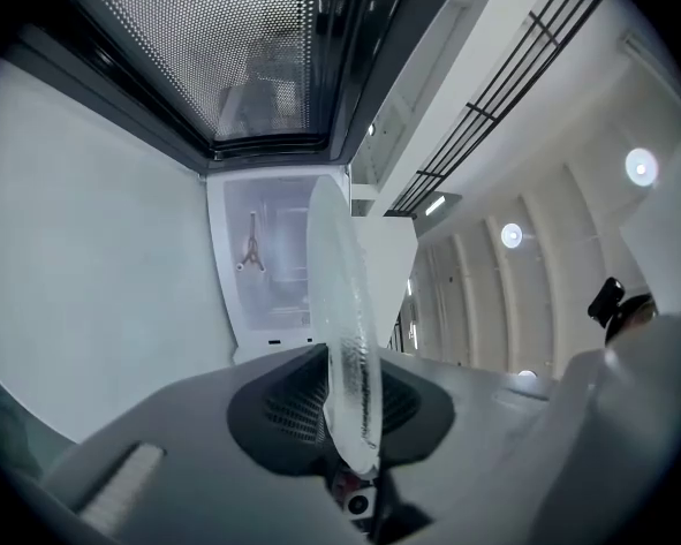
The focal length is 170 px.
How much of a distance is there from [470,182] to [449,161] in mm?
753

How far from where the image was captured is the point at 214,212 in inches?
9.48

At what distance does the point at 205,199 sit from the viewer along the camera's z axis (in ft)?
0.765

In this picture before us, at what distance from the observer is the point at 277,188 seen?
0.833ft

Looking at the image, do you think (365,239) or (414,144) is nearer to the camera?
(414,144)

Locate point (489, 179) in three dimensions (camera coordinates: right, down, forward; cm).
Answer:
(262.5, -160.8, 225.1)

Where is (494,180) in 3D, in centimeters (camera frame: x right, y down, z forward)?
(275.5, -160.2, 223.2)

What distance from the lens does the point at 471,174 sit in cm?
225.8

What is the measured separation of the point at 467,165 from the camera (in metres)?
2.088

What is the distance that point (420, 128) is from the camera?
1.508 metres

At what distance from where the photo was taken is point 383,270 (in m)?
3.147

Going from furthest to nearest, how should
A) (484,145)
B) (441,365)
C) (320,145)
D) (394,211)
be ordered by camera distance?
(394,211) > (484,145) > (320,145) > (441,365)

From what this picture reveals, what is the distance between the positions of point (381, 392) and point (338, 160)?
0.847 ft

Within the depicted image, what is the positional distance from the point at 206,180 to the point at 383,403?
13.89 inches

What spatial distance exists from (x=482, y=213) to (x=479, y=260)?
1044 millimetres

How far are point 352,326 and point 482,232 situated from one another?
14.631 ft

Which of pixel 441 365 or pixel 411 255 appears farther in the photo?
pixel 411 255

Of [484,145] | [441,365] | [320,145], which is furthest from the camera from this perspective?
[484,145]

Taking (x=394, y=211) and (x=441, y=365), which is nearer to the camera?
(x=441, y=365)

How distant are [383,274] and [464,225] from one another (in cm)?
246.9

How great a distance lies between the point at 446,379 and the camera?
0.211ft

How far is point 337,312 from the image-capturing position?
10.5cm

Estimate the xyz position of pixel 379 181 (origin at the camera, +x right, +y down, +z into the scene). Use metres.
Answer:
(0.657, -1.517, 2.642)
